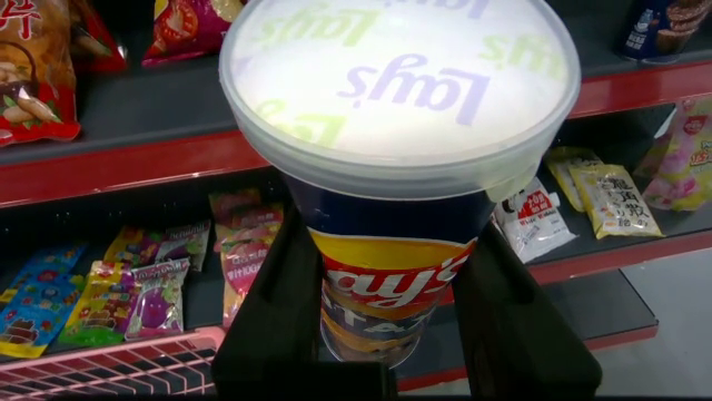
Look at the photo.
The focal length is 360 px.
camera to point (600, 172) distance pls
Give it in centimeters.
80.4 cm
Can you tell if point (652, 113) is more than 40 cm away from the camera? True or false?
True
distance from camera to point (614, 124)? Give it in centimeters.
91.3 cm
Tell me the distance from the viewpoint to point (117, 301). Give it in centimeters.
68.3 cm
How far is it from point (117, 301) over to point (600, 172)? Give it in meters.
1.049 m
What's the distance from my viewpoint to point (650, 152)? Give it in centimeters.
75.6 cm
